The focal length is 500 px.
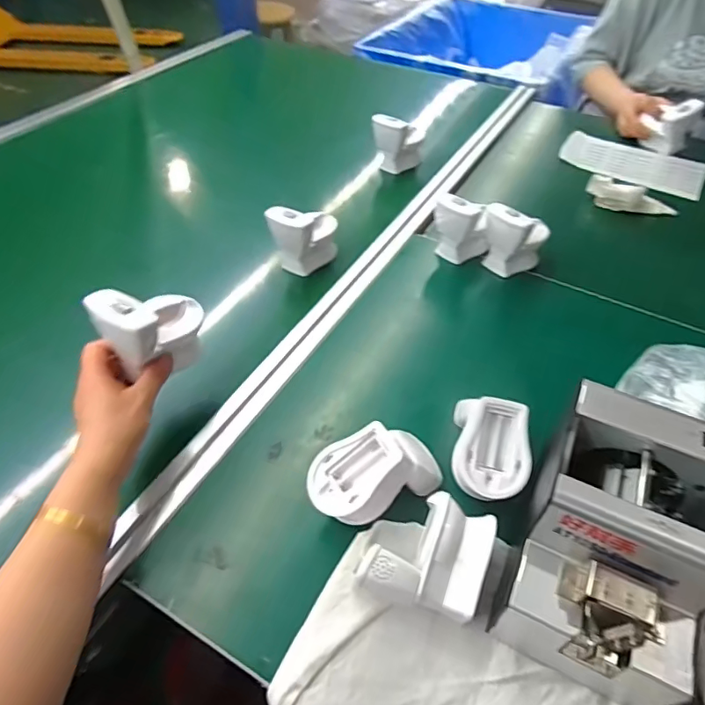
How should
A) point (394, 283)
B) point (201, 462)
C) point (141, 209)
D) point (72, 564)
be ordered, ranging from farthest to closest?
point (141, 209) → point (394, 283) → point (201, 462) → point (72, 564)

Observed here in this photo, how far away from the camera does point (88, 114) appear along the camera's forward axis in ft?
3.686

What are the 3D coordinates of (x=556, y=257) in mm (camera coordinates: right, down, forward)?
(361, -169, 881)

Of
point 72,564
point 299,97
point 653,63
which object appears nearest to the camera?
point 72,564

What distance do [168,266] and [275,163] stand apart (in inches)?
36.88

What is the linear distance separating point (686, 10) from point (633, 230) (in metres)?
0.515

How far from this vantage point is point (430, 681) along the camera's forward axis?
40.0 cm

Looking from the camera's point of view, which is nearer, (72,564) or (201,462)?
(72,564)

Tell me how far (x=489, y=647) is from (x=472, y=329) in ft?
1.304

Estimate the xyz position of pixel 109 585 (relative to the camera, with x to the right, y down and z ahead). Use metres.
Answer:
(-0.208, 0.200, 0.439)

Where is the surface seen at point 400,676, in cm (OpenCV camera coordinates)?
(3.8, 25.7, 40.3)

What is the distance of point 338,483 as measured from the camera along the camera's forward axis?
1.495 feet

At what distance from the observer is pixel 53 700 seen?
1.179ft

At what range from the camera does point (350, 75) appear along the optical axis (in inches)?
79.18

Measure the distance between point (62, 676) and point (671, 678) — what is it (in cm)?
42.1

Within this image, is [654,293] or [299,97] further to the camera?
[299,97]

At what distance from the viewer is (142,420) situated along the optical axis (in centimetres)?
47.6

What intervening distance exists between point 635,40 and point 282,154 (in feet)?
4.965

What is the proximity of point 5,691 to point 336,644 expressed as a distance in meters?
0.226

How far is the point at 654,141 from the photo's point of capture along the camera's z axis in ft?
3.115

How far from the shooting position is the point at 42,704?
352 mm

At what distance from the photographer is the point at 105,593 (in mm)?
438

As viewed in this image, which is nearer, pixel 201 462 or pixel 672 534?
pixel 672 534
